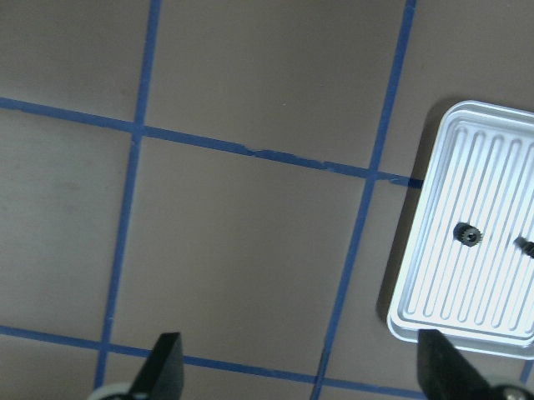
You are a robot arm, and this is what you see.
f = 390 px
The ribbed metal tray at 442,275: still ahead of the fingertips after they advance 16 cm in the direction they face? Yes
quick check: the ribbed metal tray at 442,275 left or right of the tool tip Right
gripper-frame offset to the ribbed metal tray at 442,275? Right 17.5 cm / down 5.2 cm / forward 25.6 cm
